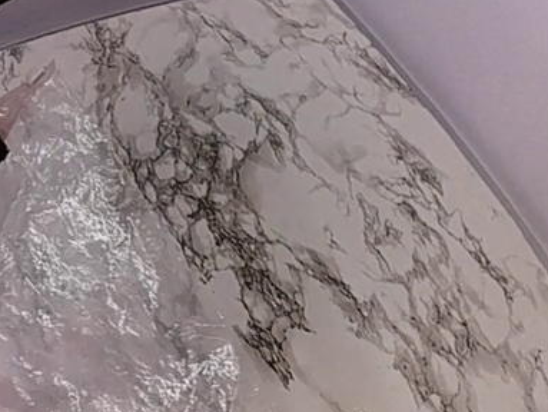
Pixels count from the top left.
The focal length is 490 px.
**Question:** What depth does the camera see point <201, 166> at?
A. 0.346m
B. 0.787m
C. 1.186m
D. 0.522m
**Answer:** D

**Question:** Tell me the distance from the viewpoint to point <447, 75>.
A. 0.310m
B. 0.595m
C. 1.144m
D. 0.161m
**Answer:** B

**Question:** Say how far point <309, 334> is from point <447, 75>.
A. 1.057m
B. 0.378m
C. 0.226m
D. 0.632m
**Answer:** B

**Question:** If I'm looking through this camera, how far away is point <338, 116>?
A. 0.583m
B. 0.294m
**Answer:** A

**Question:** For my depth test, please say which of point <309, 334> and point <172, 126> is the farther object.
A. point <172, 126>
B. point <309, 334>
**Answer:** A

